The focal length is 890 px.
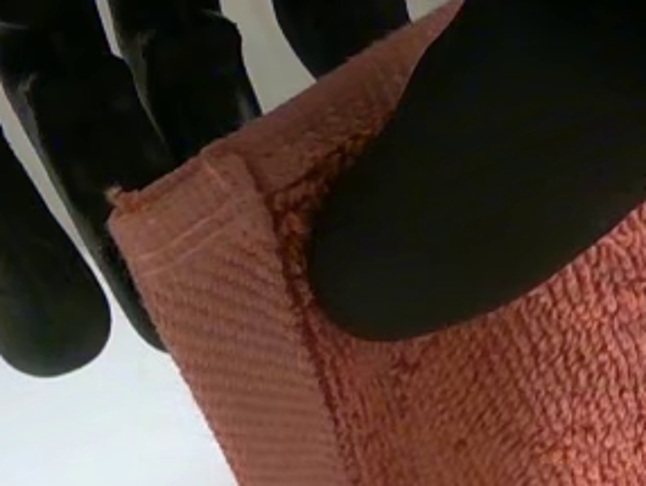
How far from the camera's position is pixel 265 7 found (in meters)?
0.72

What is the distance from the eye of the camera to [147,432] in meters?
0.44

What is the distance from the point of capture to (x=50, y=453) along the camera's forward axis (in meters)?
0.45

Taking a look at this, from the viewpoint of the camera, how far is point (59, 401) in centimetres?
50.1
